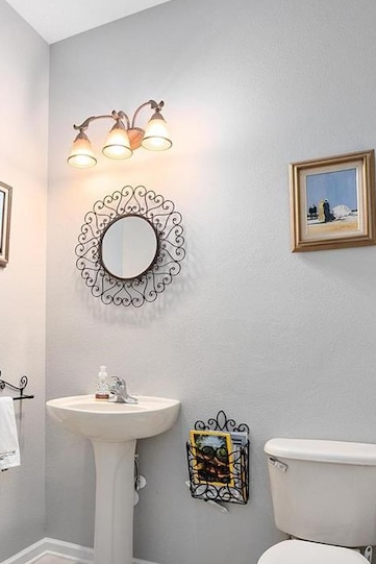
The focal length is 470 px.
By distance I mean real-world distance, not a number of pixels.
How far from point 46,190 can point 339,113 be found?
1436 mm

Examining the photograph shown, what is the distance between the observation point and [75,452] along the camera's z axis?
7.52ft

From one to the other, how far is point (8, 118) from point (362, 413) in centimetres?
206

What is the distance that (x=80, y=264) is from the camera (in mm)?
2409

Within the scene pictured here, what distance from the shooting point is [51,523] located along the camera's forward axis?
2279mm

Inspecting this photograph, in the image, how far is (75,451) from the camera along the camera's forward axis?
90.2 inches

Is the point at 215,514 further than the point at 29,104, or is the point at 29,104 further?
the point at 29,104

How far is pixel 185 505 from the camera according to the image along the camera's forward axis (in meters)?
2.05

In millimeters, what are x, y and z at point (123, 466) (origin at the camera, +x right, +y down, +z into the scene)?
(-276, 792, 1913)

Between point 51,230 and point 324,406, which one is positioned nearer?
point 324,406

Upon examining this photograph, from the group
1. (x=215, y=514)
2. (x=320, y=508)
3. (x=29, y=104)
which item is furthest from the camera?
(x=29, y=104)

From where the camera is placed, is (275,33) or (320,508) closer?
(320,508)

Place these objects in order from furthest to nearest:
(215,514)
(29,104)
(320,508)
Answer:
1. (29,104)
2. (215,514)
3. (320,508)

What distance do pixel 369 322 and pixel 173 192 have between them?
1.03m

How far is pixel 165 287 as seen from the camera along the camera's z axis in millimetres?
2229

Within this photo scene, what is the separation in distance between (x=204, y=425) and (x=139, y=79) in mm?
1687

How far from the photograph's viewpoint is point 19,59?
2.43 meters

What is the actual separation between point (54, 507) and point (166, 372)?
0.97m

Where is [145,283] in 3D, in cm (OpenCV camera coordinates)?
(-21, 2, 226)

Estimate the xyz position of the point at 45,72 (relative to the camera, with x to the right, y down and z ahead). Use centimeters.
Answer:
(-78, -110, 263)

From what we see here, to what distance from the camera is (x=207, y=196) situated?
2.23 meters

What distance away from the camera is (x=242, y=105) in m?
2.25

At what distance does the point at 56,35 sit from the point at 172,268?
1427 millimetres
